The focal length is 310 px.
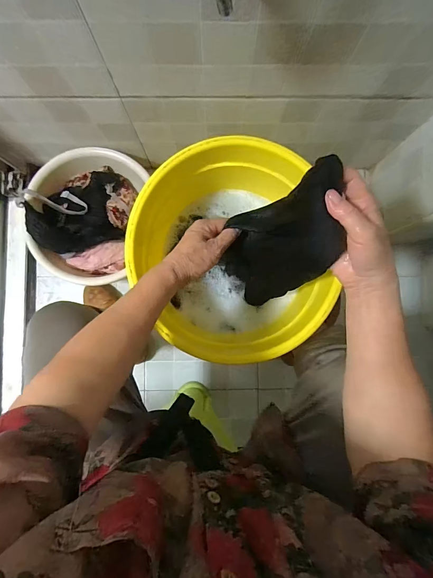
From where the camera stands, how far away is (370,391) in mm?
324

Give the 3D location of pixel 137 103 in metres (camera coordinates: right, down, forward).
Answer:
(-0.147, -0.345, 0.575)

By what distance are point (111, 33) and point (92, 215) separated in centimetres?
40.2

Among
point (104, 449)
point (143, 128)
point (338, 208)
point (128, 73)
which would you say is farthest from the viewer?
point (143, 128)

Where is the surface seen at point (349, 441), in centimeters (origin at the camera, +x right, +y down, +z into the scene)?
(14.8, 17.0, 34.5)

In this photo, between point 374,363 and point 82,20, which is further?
point 82,20

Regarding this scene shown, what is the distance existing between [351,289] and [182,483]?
0.875 feet

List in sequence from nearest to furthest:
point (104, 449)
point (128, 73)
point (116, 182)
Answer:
point (104, 449), point (128, 73), point (116, 182)

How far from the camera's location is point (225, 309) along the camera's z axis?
2.107 feet

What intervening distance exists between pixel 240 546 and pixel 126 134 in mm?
715

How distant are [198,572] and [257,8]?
0.58m

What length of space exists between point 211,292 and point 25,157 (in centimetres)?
54.8

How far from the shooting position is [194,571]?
200 mm

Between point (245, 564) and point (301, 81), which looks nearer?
point (245, 564)

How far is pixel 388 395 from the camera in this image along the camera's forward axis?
1.030 feet

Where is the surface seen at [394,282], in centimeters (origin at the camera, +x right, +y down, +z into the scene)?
(18.9, -0.7, 32.8)

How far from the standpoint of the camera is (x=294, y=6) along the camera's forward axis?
0.39 metres

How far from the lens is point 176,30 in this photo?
1.388ft

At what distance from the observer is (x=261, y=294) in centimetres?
57.2

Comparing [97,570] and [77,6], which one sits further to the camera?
[77,6]

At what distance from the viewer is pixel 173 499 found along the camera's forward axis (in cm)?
26.4

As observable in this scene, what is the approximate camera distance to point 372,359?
0.33 m

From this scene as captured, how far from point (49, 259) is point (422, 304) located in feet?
3.14
